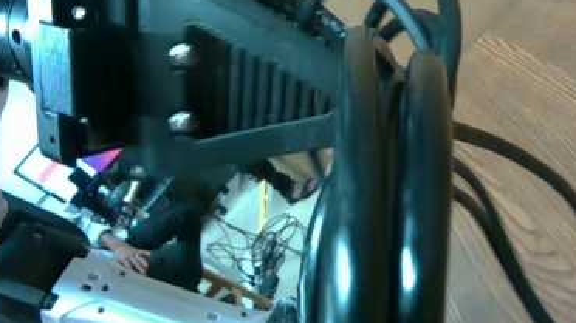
The camera sees the spot at pixel column 534, row 73 at a depth of 0.684 m.
Relative to the camera, the spot at pixel column 147, row 93 is deeper than the spot at pixel column 358, row 244 by 0.097 m.
From the spot at pixel column 172, row 320 to the spot at pixel column 534, row 73 it is 0.577 m.
Looking through the camera, the spot at pixel column 443, row 232 is about 0.065 m away.
The spot at pixel column 147, row 93 and the spot at pixel column 243, row 8 are 0.042 m apart.
The spot at pixel column 243, row 8 lies at roughly 0.142 m from the camera.
